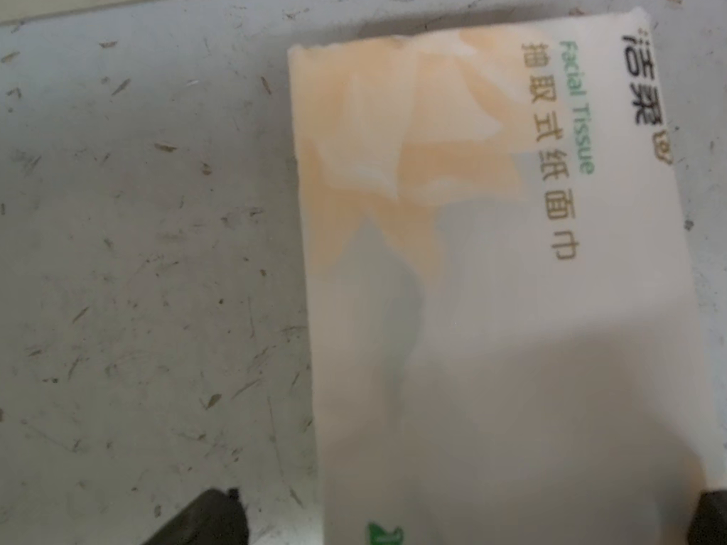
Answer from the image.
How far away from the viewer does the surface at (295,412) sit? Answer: 157 millimeters
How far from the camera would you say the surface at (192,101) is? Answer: 172 millimeters
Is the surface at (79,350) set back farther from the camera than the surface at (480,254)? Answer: Yep
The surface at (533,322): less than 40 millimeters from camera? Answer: Nope
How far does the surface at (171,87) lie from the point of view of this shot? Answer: 174 millimeters
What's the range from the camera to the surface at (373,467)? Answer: 98 millimeters
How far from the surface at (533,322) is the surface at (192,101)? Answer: 135 millimeters
